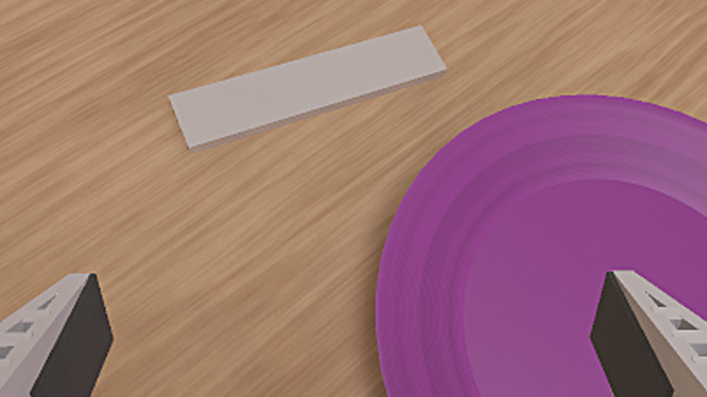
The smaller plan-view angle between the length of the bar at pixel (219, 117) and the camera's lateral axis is 24°.
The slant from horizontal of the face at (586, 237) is 0°.
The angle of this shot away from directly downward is 27°.
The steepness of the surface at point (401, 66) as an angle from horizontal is 0°.
